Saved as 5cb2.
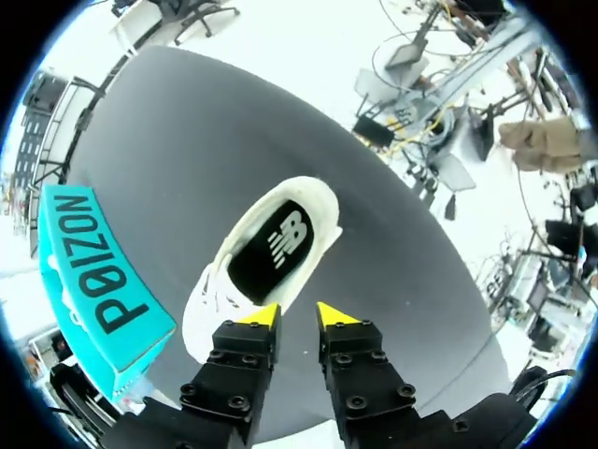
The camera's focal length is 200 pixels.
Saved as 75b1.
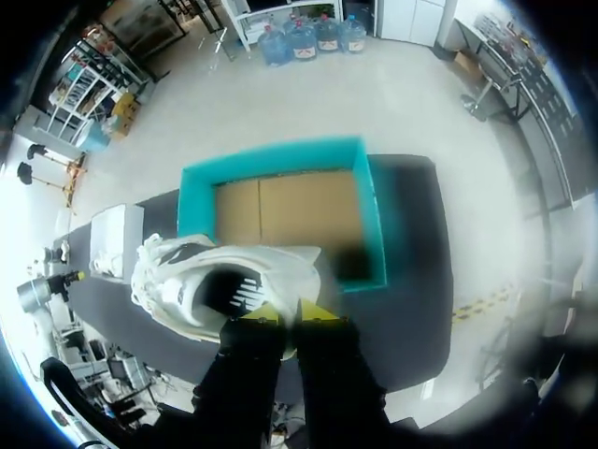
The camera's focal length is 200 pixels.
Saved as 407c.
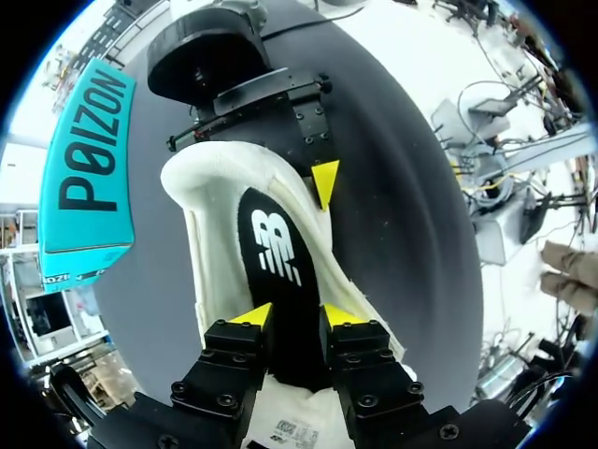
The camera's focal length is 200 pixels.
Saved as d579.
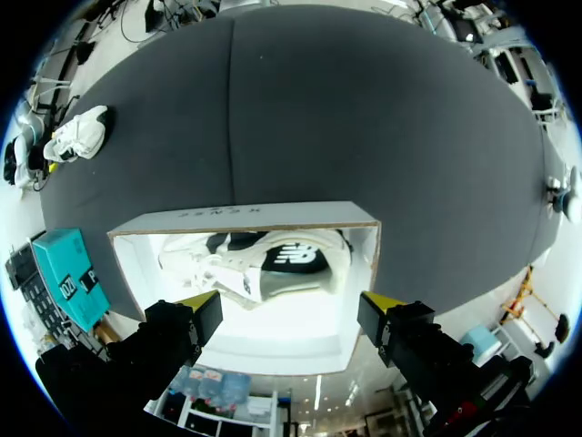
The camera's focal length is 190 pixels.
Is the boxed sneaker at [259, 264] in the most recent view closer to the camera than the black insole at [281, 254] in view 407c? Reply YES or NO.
NO
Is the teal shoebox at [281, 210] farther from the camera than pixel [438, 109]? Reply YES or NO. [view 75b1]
NO
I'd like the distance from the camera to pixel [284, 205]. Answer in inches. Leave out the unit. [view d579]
11
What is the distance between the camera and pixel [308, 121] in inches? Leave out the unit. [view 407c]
5
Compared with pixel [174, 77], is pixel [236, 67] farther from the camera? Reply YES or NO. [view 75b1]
NO
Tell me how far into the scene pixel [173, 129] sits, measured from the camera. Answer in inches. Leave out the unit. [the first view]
10
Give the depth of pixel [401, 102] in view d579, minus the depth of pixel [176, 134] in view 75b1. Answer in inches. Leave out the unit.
-56
